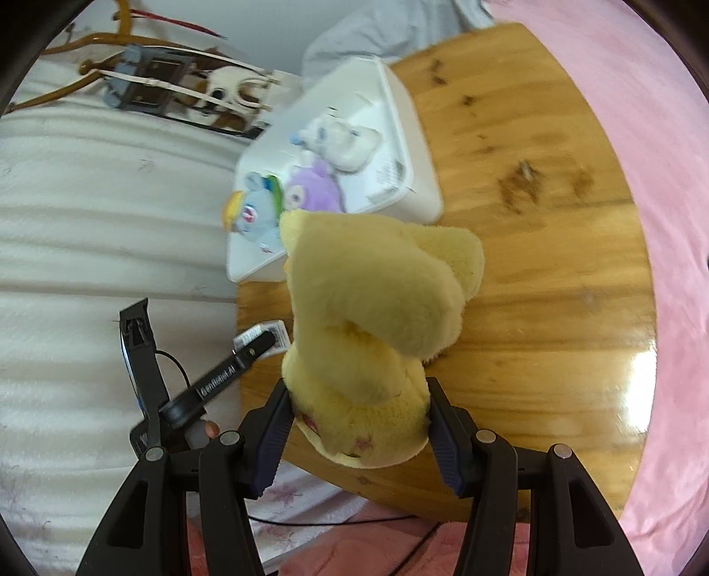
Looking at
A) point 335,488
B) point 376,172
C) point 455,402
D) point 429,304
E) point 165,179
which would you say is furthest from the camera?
point 335,488

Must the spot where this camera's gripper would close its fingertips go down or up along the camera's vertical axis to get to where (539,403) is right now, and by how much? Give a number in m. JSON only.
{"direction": "down", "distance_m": 0.042}

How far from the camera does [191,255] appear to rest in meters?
0.54

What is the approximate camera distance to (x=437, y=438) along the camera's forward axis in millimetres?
89

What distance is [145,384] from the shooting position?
0.15m

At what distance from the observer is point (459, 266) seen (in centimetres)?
8.2

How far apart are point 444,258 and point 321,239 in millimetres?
39

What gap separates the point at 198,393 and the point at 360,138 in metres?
0.32

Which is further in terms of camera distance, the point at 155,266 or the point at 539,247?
the point at 155,266

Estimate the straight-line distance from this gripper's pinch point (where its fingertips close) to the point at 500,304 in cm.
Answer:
15.9

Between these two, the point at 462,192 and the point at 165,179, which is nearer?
the point at 462,192

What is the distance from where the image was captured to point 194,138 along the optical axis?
1.731 ft

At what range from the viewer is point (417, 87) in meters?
0.27

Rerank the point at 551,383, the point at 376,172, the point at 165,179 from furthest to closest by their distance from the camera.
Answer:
the point at 165,179
the point at 376,172
the point at 551,383

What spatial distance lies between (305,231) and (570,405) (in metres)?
0.24

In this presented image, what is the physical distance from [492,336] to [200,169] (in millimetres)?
674

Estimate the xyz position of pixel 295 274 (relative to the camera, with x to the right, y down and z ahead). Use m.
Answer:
(-0.020, -0.012, 0.083)

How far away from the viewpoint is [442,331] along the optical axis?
2.69 inches

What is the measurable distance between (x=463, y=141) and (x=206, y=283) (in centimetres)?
63.6

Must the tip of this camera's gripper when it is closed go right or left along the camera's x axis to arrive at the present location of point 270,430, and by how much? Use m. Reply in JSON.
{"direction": "left", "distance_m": 0.030}

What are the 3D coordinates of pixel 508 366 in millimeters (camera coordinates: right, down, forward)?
(131, 47, 211)

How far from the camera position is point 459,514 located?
0.727ft

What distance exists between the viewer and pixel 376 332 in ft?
0.24

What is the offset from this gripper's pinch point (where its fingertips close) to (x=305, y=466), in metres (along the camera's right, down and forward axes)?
(-0.087, 0.211, 0.257)

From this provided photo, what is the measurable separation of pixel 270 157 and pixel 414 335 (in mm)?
477

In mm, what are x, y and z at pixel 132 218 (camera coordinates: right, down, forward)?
(-492, -206, 417)

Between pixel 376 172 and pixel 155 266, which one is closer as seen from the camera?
pixel 376 172
